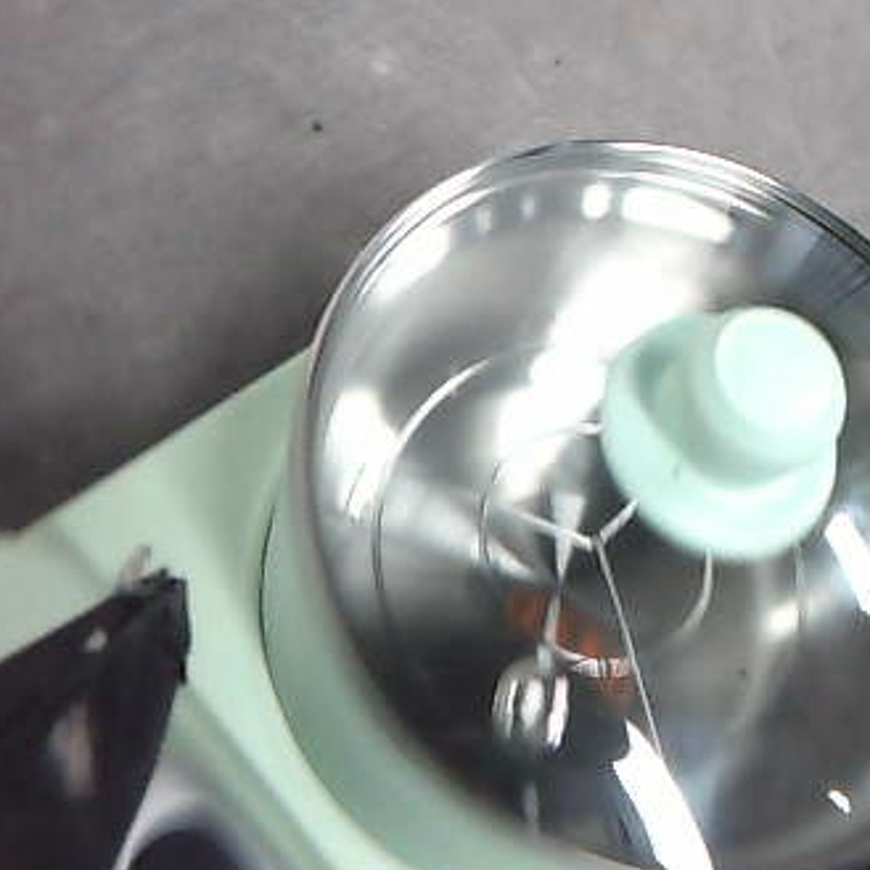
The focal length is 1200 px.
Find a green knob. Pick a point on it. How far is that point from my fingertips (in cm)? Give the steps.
Where the fingertips would meet: pixel (606, 604), depth ≈ 12.3 cm
Green knob: pixel (733, 429), depth ≈ 21.1 cm
Ahead = object depth - fingertip depth = 21.1 - 12.3 = 8.8 cm
Right of the fingertips ≈ 2.3 cm
Down from the fingertips ≈ -1.0 cm
Distance = sqrt(ahead^2 + right^2 + down^2) = sqrt(8.8^2 + 2.3^2 + (-1.0)^2) = 9.2 cm
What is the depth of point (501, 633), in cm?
23.1
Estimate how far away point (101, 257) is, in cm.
38.1
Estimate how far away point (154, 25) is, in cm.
42.9
